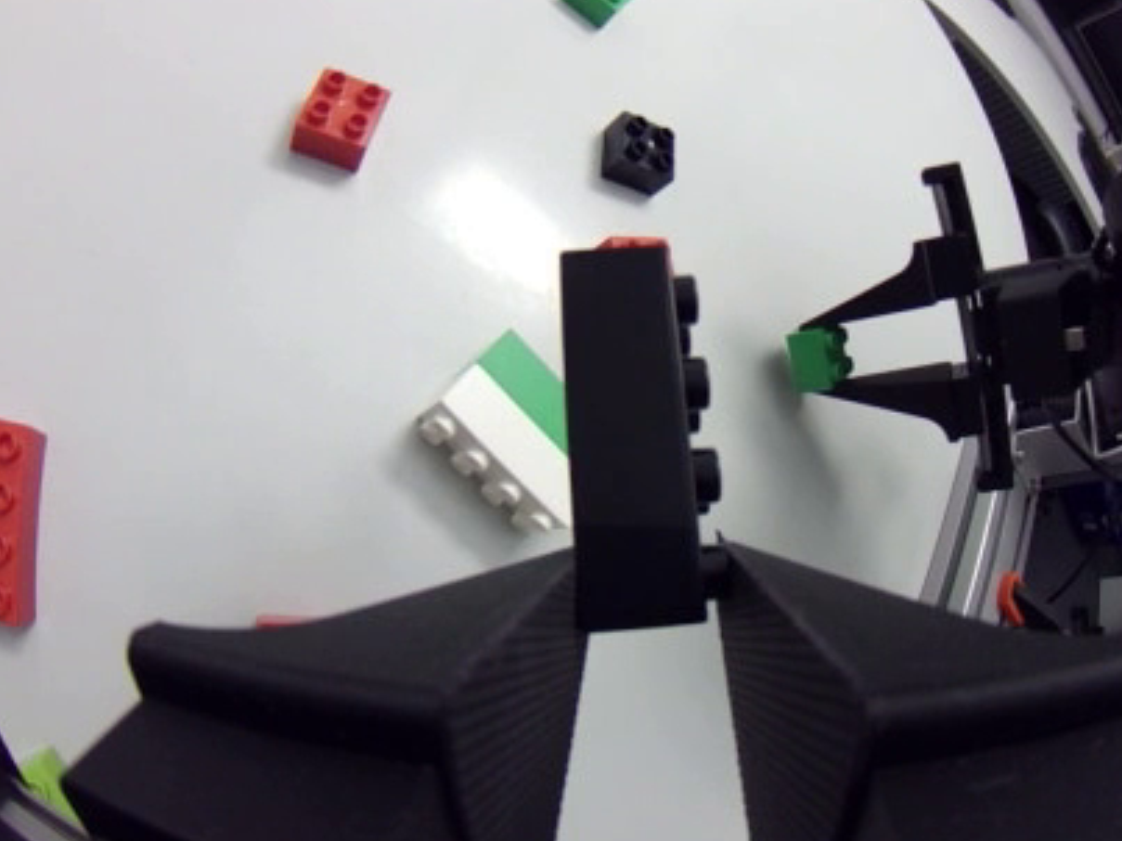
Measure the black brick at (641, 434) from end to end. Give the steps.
Physical size ≈ 7.1 cm
Edge pixels: (630, 239), (652, 626)
Apparent size = √((652 - 630)² + (626 - 239)²) = 388 px
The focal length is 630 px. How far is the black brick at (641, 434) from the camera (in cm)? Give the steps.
Distance from the camera = focal length × physical size / apparent size = 630 × 7.1 / 388 = 11.5 cm
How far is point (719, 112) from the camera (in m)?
0.364
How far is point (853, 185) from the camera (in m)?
0.437
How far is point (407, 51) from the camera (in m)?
0.248
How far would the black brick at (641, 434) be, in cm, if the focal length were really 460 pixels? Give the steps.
Distance from the camera = focal length × physical size / apparent size = 460 × 7.1 / 388 = 8.4 cm
